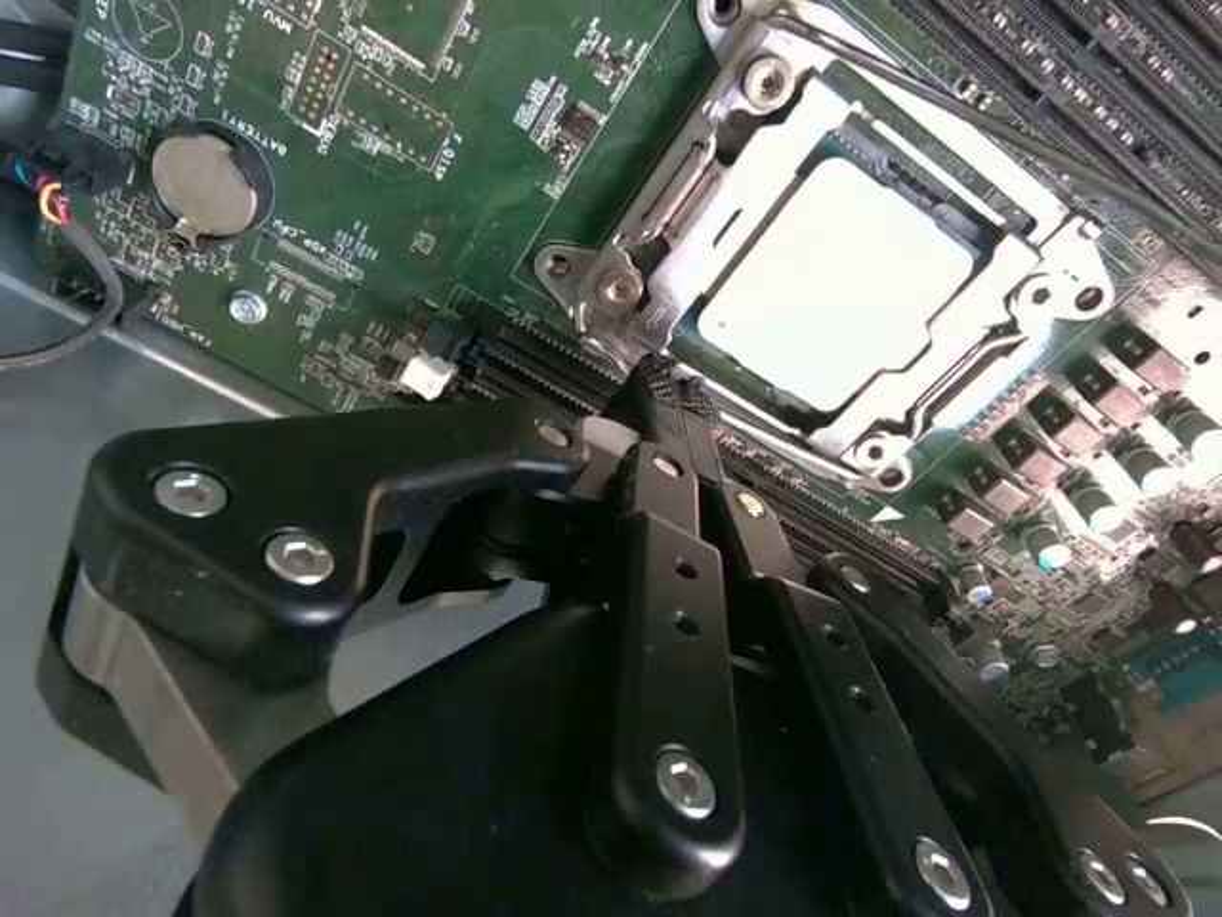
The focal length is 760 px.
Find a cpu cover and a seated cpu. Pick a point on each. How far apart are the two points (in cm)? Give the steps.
Cpu cover: at (755, 153), depth ≈ 13.5 cm
Seated cpu: at (841, 277), depth ≈ 14.6 cm
Offset across the image ≈ 2.7 cm
Depth offset = 14.6 - 13.5 = 1.1 cm
Straight-line distance = √(offset across the image² + depth offset²) = √(2.7² + 1.1²) = 2.9 cm
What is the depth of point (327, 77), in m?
0.138
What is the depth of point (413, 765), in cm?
6.1
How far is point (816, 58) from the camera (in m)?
0.129
